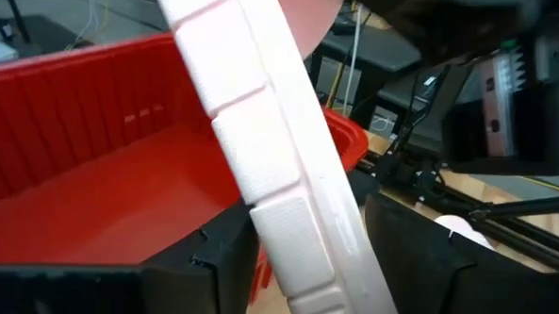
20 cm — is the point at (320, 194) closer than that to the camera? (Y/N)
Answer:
Y
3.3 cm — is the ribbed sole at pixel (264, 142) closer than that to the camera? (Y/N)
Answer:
N
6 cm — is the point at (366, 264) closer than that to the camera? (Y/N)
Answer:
N
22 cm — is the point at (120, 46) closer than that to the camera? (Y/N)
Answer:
N
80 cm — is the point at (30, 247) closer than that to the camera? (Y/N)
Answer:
Y
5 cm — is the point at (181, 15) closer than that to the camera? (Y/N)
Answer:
N
